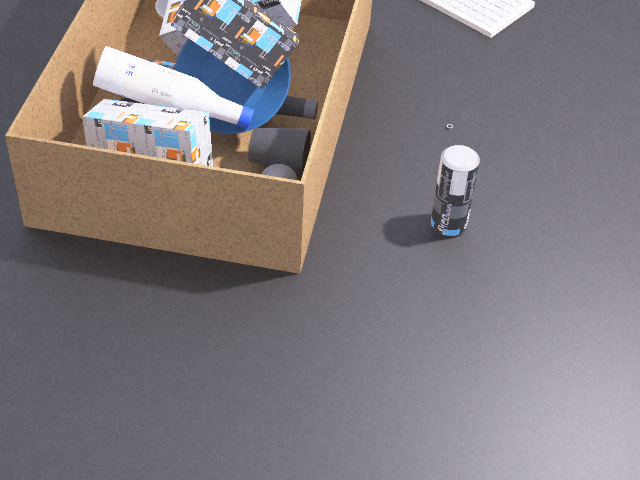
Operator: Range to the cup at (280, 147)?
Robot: 1.66 m
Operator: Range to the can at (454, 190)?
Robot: 1.57 m
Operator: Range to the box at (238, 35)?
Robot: 1.64 m
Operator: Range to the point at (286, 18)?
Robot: 1.76 m
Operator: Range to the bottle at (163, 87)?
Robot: 1.63 m
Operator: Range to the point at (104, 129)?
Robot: 1.60 m
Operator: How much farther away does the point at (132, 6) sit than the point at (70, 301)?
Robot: 0.41 m
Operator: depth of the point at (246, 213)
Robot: 1.51 m
